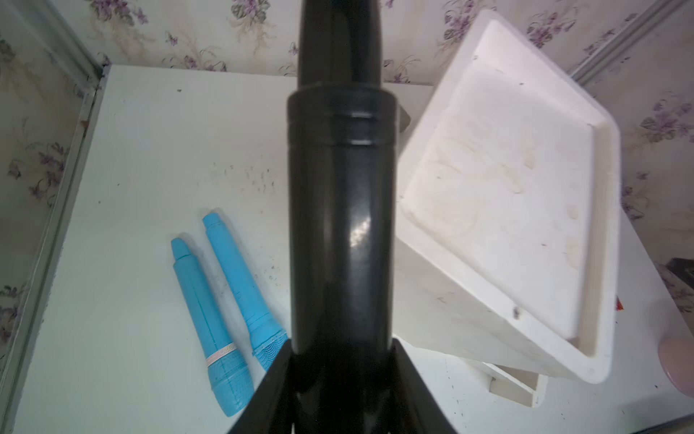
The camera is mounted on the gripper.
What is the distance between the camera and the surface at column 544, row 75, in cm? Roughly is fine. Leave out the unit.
26
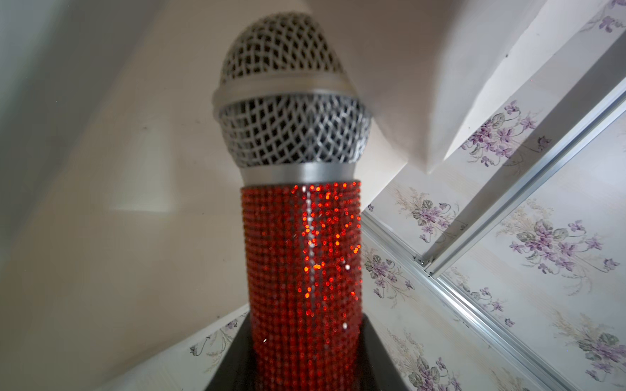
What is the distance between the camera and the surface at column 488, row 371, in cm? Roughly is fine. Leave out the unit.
56
